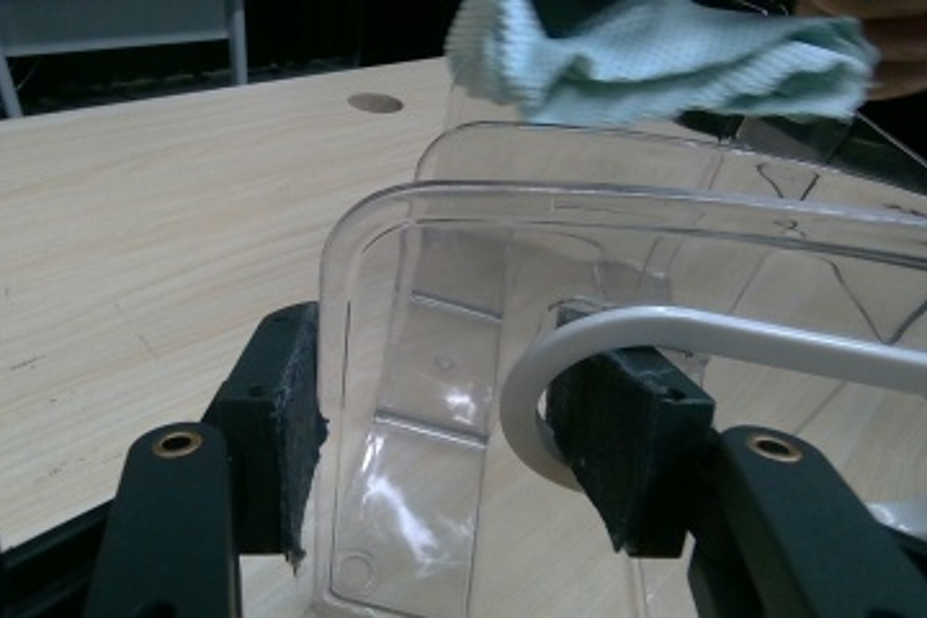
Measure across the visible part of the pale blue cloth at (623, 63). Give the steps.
Real span ~ 14.1 cm
Edge pixels: (451, 63), (874, 63)
Span in pixels = 874 - 451 = 423 px
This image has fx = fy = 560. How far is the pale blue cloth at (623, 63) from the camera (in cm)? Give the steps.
Distance from the camera = focal length * real span / span in pixels = 560 * 14.1 / 423 = 18.7 cm
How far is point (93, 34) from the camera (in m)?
1.716
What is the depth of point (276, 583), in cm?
17.3
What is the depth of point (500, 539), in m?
0.192
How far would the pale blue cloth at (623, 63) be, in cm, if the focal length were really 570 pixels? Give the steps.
Distance from the camera = focal length * real span / span in pixels = 570 * 14.1 / 423 = 19.0 cm
